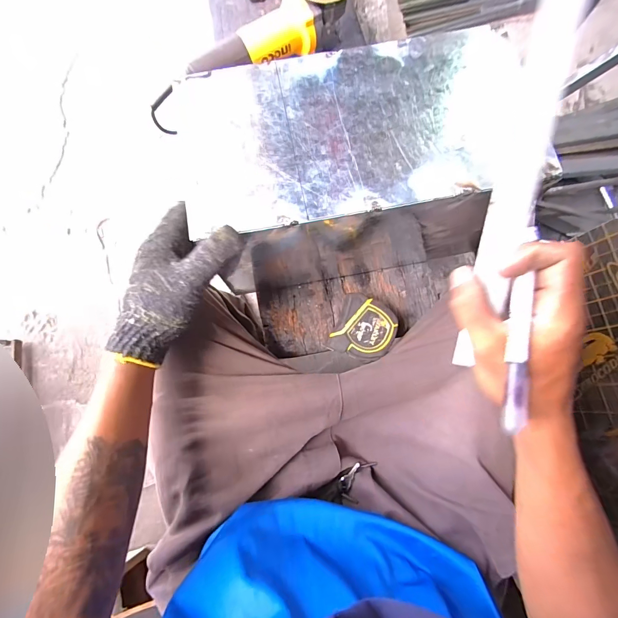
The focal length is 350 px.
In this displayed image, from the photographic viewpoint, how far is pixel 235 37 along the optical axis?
20.05 inches

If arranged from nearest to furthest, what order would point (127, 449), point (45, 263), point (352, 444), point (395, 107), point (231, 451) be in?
point (127, 449)
point (395, 107)
point (231, 451)
point (352, 444)
point (45, 263)

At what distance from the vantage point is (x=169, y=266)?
306mm

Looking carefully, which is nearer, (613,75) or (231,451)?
(231,451)

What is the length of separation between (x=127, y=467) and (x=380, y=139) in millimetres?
365

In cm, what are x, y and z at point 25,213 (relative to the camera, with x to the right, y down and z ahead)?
(-81.2, -27.4, 99.4)

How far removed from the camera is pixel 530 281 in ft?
0.801

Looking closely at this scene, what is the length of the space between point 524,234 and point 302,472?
13.10 inches

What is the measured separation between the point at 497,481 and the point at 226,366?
0.314 meters

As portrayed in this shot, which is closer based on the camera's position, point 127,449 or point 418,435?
point 127,449

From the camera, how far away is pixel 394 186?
1.043 feet

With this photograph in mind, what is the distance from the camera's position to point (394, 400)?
1.333 feet

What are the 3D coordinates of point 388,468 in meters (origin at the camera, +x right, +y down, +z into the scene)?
(0.098, 0.196, 0.428)

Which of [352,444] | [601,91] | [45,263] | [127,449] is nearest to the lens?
[127,449]

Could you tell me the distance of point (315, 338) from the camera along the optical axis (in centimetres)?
47.4

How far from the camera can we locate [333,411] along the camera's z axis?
15.64 inches

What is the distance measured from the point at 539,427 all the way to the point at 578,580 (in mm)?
117

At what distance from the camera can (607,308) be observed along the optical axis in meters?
0.632

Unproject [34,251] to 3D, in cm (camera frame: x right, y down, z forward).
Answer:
(-76.5, -16.0, 96.8)

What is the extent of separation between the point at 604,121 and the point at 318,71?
1.258 meters

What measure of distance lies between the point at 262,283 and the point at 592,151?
1.343m

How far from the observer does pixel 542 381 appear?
0.238 meters

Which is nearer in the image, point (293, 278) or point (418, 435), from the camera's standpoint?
point (418, 435)
